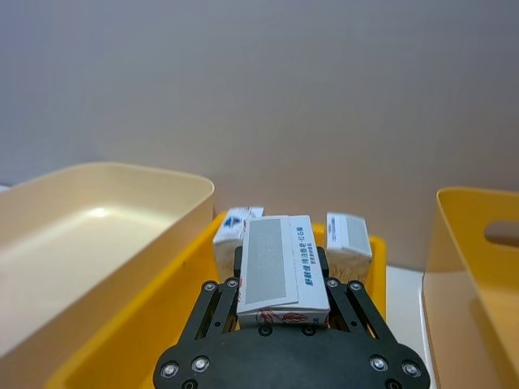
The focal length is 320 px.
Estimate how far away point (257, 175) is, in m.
0.419
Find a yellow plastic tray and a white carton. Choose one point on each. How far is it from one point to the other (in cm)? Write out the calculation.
Yellow plastic tray: at (117, 358), depth ≈ 21.5 cm
White carton: at (281, 283), depth ≈ 13.2 cm
Difference across the image ≈ 13.0 cm
Depth difference = 21.5 - 13.2 = 8.3 cm
Total distance = sqrt(difference across the image^2 + depth difference^2) = sqrt(13.0^2 + 8.3^2) = 15.4 cm
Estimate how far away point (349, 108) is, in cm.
34.7
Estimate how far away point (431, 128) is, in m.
0.327
